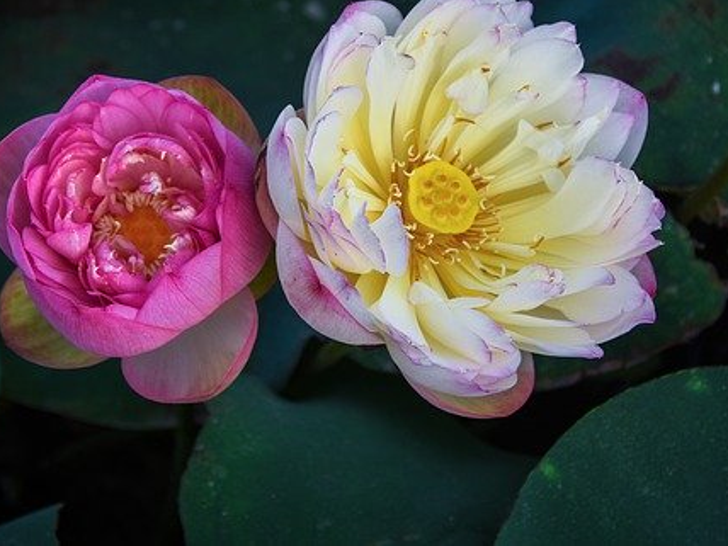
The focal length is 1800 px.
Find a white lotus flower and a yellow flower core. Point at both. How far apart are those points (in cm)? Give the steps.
White lotus flower: pixel (461, 196), depth: about 75.7 cm
Yellow flower core: pixel (443, 198), depth: about 75.6 cm
Offset in the image plane: about 0.8 cm
Depth offset = 75.7 - 75.6 = 0.1 cm
Total distance = sqrt(offset in the image plane^2 + depth offset^2) = sqrt(0.8^2 + 0.1^2) = 0.8 cm
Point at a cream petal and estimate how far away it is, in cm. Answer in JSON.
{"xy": [286, 169], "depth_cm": 69.3}
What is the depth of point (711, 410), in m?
0.808
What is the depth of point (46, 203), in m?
0.707
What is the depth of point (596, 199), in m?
0.722
